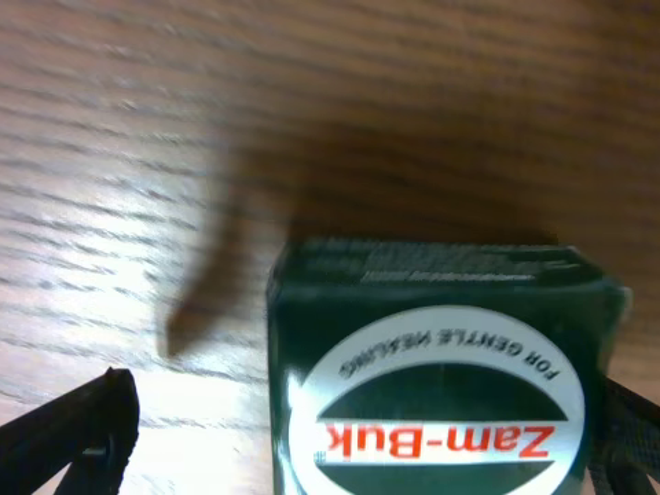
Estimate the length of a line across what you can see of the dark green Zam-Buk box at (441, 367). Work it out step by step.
Actual size ≈ 6.0 cm
Endpoints: (270, 367), (605, 367)
Apparent size = 605 - 270 = 335 px
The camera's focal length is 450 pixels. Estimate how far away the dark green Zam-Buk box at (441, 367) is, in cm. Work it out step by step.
Distance from the camera = focal length · actual size / apparent size = 450 · 6.0 / 335 = 8.1 cm
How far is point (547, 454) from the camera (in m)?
0.083
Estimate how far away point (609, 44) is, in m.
0.088
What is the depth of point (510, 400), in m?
0.079
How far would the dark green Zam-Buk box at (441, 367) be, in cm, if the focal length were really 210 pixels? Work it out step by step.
Distance from the camera = focal length · actual size / apparent size = 210 · 6.0 / 335 = 3.8 cm
